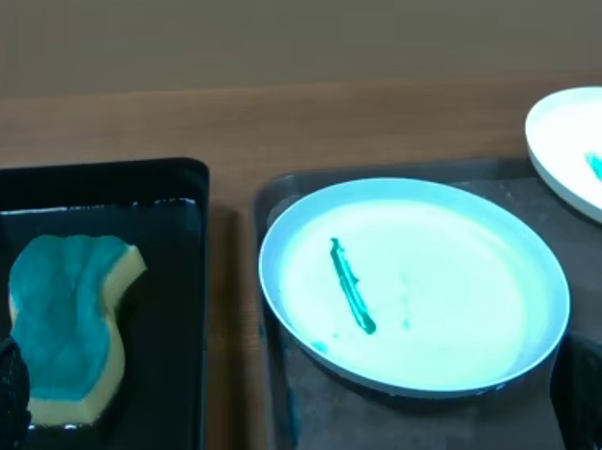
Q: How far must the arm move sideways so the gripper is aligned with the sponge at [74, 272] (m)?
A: That's 0.128m to the left.
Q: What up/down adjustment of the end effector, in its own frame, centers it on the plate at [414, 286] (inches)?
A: The gripper's vertical error to the plate at [414, 286], expressed in its own frame, is 5.4in down.
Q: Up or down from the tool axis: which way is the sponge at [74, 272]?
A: In the tool frame, the vertical direction toward the sponge at [74, 272] is down.
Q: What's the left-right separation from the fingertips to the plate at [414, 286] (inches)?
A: 3.1in to the right to line up with the plate at [414, 286].
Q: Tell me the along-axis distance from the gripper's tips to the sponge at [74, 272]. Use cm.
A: 18.4cm in the pointing direction.
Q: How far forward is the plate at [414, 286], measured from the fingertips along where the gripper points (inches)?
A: The plate at [414, 286]: 7.9in.
